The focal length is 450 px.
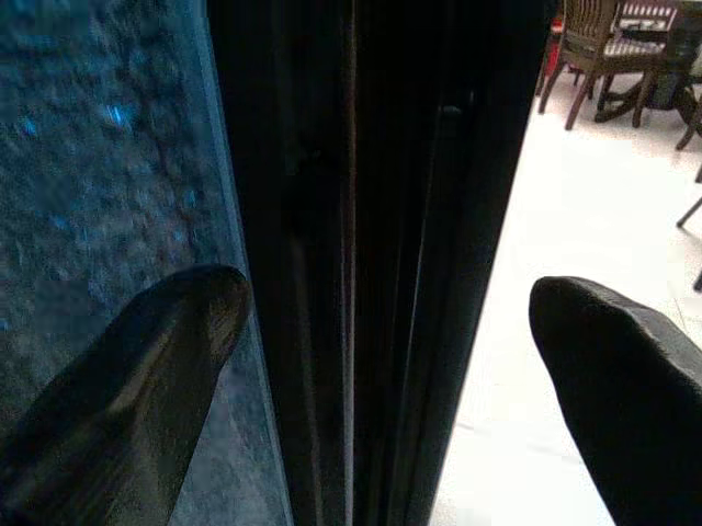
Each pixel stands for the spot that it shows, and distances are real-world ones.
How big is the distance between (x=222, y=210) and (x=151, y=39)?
1.74 inches

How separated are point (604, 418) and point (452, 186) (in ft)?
0.215

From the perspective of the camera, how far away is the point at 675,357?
0.064 meters

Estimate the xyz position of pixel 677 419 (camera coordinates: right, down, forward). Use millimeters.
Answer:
(45, 22, 62)

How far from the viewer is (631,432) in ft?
0.229

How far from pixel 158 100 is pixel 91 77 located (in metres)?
0.014

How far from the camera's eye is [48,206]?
11.8 centimetres

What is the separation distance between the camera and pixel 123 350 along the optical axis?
0.064 meters

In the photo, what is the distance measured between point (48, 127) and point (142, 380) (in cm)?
7.9

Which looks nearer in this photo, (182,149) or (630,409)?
(630,409)

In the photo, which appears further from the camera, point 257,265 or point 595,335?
point 257,265

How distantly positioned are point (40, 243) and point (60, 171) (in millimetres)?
26

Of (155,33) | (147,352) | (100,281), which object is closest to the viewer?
(147,352)

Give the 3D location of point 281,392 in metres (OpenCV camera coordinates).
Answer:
(-0.027, 0.051, 0.169)

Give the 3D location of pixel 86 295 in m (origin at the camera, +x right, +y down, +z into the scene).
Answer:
(-0.083, 0.012, 0.139)

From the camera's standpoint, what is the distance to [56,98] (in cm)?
10.1

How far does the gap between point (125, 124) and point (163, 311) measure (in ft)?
0.192

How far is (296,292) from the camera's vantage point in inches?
4.99

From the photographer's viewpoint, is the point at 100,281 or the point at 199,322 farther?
the point at 100,281

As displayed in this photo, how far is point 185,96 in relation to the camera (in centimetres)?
10.3

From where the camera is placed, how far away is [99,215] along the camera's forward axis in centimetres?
12.1

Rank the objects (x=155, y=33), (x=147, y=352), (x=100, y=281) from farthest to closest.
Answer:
(x=100, y=281)
(x=155, y=33)
(x=147, y=352)

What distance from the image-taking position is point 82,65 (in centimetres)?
9.6
